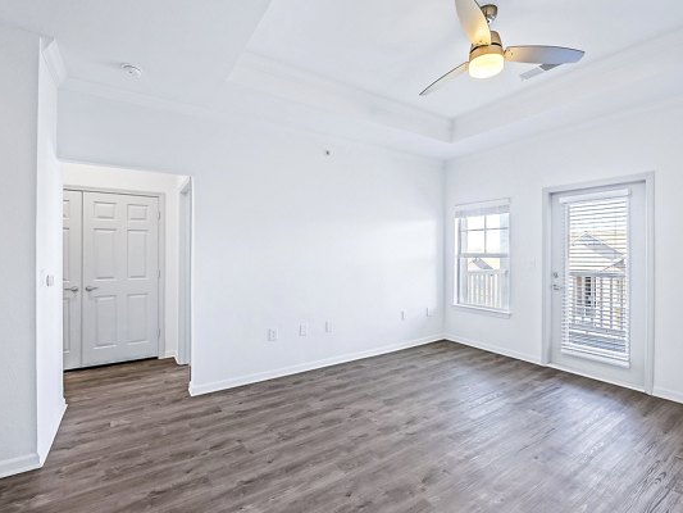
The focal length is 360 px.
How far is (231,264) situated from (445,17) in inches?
109

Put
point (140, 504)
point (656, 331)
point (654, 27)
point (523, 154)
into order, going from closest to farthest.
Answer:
point (140, 504), point (654, 27), point (656, 331), point (523, 154)

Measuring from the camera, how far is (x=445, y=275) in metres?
5.38

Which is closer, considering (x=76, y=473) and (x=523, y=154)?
(x=76, y=473)

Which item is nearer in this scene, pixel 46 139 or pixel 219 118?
pixel 46 139

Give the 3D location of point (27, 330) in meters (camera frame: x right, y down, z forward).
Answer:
(-1.93, 0.45, 2.26)

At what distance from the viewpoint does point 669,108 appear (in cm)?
315

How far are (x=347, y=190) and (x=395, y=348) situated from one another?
7.16ft

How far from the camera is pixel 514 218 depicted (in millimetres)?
4456

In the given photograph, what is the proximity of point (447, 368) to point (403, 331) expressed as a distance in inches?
38.3

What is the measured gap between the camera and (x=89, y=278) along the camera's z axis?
427 cm

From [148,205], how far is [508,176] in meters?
4.58

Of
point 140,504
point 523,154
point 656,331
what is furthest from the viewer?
point 523,154

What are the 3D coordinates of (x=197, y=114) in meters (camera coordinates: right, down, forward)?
(-1.36, -1.35, 3.45)

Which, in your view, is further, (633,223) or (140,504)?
(633,223)

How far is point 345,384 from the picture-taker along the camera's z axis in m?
3.65

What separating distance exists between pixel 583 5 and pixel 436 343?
4.04m

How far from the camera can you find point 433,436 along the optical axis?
102 inches

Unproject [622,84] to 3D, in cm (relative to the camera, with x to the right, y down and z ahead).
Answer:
(234, -144, 292)

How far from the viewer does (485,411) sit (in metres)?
2.98

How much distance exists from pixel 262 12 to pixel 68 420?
10.9 feet

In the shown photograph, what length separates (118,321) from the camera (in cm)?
444

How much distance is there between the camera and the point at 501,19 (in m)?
2.47
